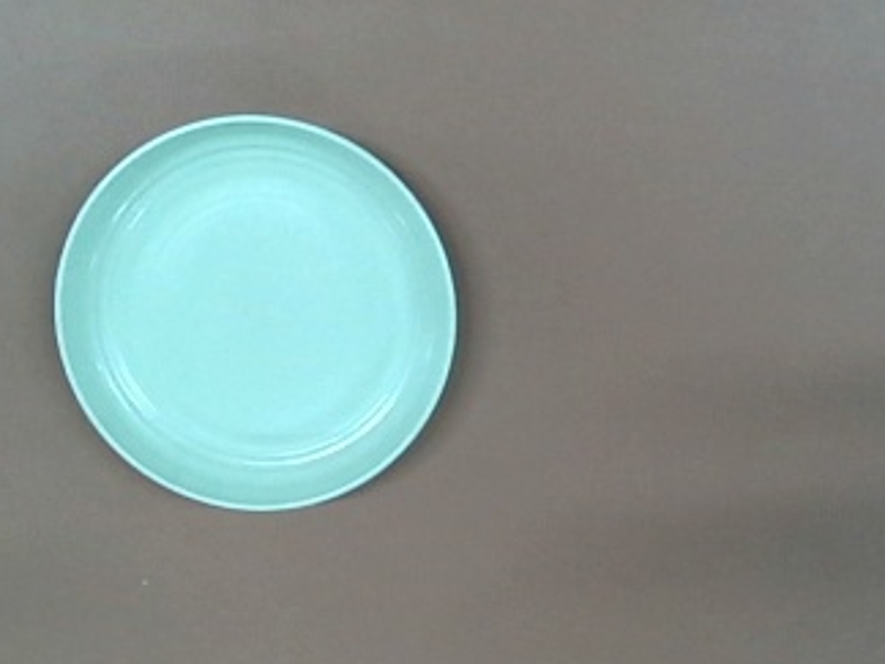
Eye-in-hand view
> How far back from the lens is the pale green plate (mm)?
544 mm or so.
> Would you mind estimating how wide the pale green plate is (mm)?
Probably around 201 mm.
